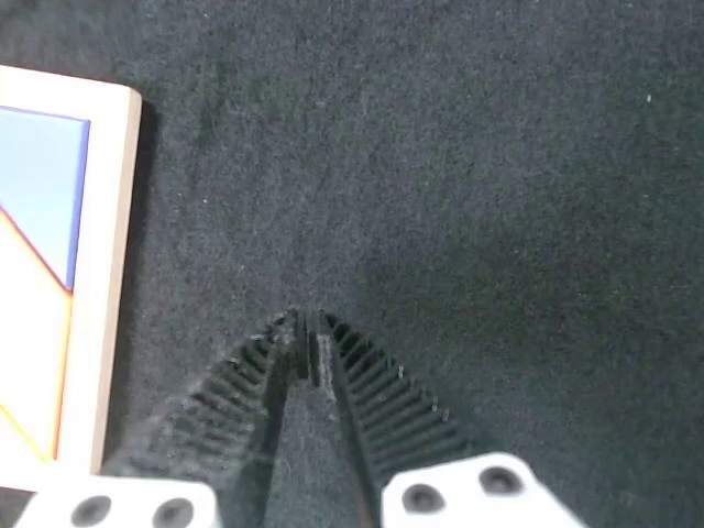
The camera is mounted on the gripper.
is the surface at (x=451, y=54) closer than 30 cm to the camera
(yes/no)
yes
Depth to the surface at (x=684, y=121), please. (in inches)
The surface at (x=684, y=121) sits about 5.8 in away.
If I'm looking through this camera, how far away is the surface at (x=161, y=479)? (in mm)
Its depth is about 78 mm.
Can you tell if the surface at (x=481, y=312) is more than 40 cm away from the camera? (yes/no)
no
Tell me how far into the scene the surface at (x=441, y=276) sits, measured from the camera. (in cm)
Approximately 15.2 cm.
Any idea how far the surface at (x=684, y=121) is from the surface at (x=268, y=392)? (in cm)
I get 14.3 cm.
